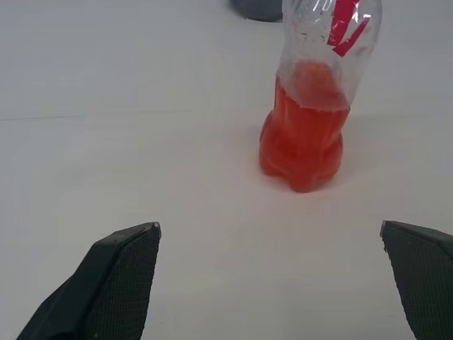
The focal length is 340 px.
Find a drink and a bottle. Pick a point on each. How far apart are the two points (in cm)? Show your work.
Drink: at (301, 145), depth ≈ 22.0 cm
Bottle: at (331, 34), depth ≈ 17.8 cm
Gap in the image plane ≈ 5.4 cm
Depth gap = 22.0 − 17.8 = 4.2 cm
Distance = √(gap in the image plane² + depth gap²) = √(5.4² + 4.2²) = 6.8 cm
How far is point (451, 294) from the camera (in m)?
0.070
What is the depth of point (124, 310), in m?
0.073
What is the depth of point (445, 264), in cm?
7.2
